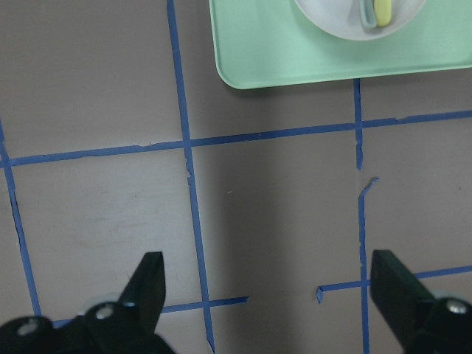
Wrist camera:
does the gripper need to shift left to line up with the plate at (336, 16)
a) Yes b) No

b

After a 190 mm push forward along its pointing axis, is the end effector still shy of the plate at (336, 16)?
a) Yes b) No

a

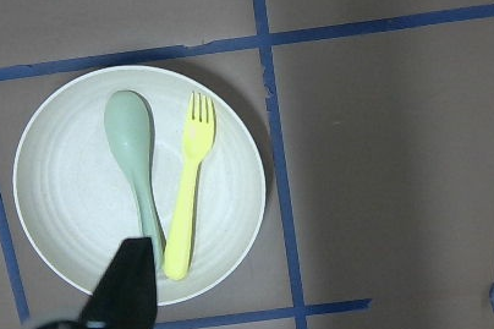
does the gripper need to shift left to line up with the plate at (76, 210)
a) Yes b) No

a

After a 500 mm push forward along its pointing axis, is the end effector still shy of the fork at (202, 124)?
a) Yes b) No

b

